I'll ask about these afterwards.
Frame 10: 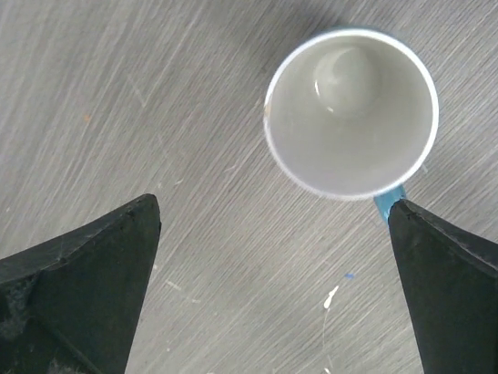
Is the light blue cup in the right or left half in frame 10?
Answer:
Right.
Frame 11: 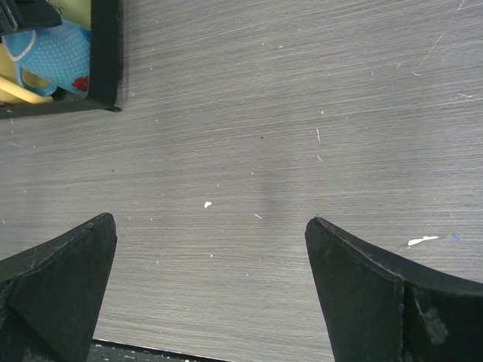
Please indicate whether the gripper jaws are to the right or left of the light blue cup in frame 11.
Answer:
Right.
